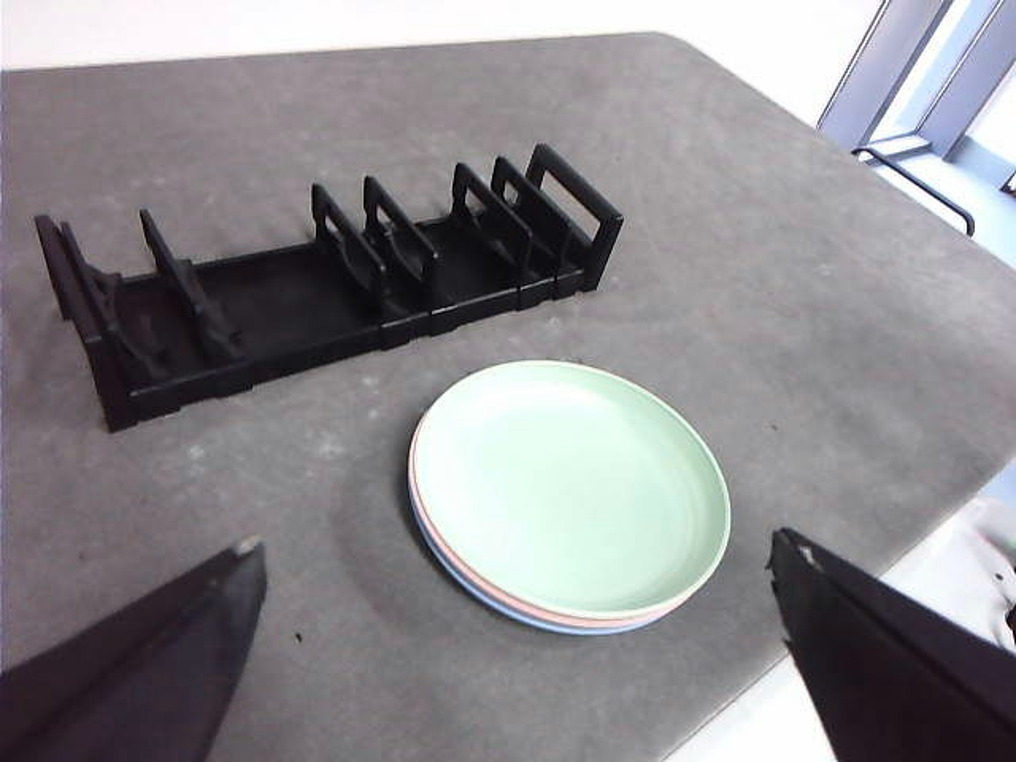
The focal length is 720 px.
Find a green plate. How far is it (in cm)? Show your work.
Pixel: (570, 484)
Edge pixels: (413, 437), (720, 560)
Apparent span = sqrt((720 - 413)^2 + (560 - 437)^2) = 331 px
Real span ≈ 20.3 cm
Distance = focal length * real span / apparent span = 720 * 20.3 / 331 = 44.2 cm
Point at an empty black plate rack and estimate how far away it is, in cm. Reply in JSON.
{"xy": [319, 278], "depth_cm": 56.8}
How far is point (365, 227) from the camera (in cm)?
60.1
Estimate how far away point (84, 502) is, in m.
0.407
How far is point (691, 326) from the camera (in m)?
0.653
